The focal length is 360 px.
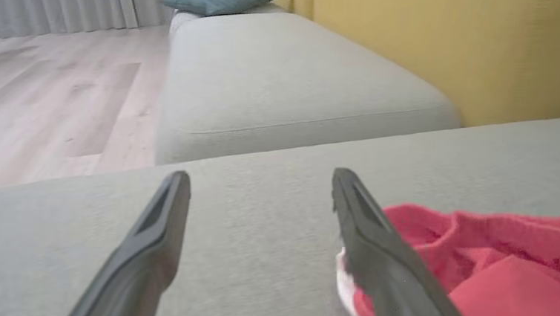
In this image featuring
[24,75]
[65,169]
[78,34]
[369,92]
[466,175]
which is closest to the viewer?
[466,175]

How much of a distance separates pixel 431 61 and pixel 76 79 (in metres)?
1.878

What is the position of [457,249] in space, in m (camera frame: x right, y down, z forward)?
(0.106, 0.055, 0.222)

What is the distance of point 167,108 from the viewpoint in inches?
27.09

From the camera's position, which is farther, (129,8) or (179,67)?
(129,8)

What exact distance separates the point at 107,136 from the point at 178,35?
461 mm

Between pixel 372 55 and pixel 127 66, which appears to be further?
pixel 127 66

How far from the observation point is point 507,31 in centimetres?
61.3

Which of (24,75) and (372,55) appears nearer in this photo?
(372,55)

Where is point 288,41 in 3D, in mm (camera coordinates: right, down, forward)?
(24, -321, 991)

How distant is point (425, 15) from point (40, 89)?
6.173ft

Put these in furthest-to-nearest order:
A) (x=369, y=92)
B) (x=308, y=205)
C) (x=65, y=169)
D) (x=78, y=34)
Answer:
(x=78, y=34) → (x=65, y=169) → (x=369, y=92) → (x=308, y=205)

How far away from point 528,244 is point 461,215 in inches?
1.45

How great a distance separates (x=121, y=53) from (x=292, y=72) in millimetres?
2139

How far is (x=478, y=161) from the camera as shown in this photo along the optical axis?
1.316 ft

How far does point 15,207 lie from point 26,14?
368.7 centimetres

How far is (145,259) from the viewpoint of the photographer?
0.238 ft

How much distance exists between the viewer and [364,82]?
703 mm

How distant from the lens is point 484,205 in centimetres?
32.7

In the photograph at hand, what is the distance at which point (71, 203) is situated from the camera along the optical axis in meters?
0.362

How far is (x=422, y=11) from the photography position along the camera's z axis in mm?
822

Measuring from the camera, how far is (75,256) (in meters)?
0.289

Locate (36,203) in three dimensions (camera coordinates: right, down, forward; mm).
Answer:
(-256, 48, 364)
